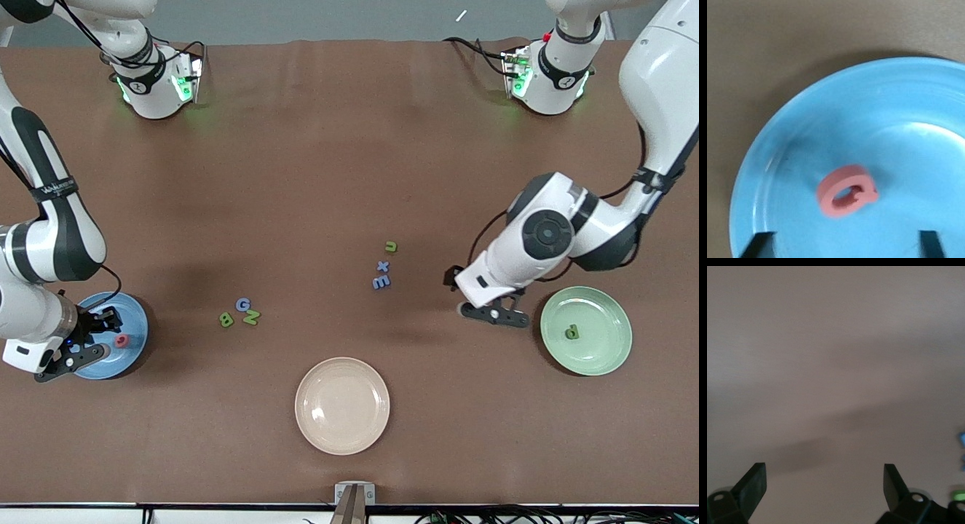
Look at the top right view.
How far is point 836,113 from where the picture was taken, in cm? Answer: 21.7
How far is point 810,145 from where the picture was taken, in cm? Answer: 22.6
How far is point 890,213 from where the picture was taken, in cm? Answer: 23.4
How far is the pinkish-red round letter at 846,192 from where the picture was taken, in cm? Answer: 23.3
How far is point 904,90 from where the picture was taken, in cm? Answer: 21.1
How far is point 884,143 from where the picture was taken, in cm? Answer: 22.4
